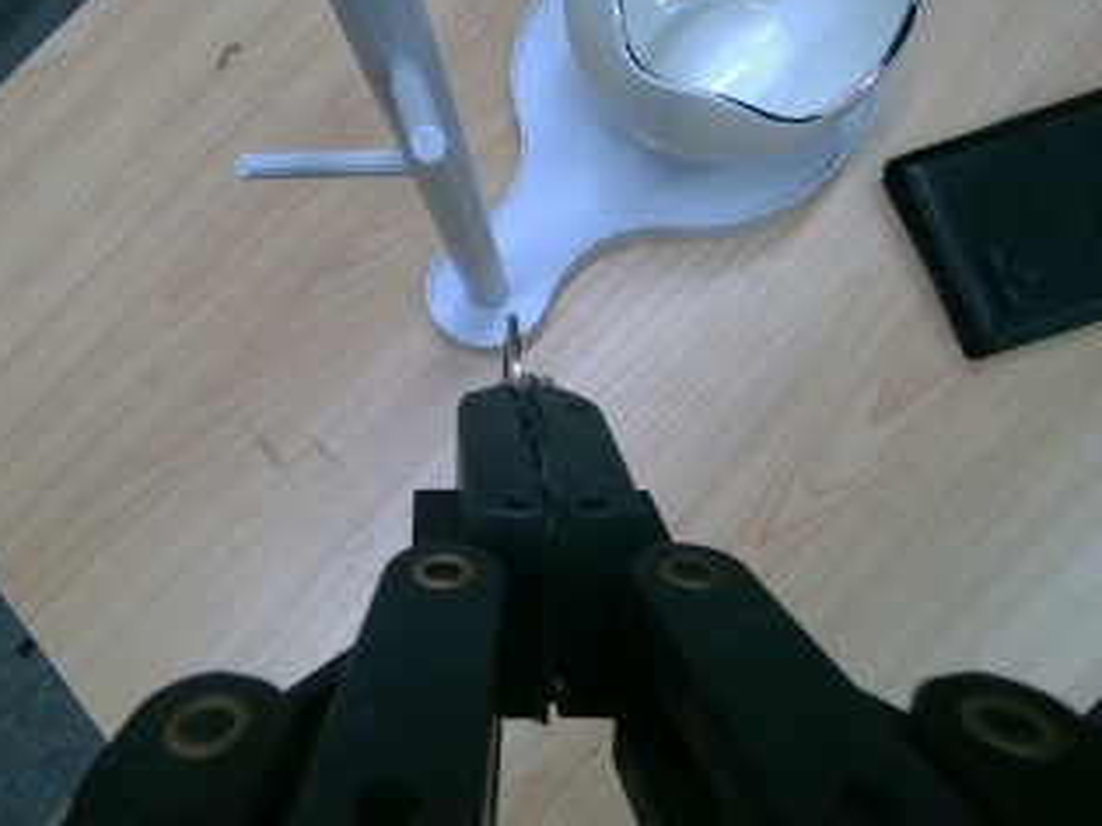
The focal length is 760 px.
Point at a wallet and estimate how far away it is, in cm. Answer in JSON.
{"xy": [1040, 204], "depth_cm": 31.5}
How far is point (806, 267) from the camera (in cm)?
34.2
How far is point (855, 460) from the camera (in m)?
0.323
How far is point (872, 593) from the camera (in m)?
0.312
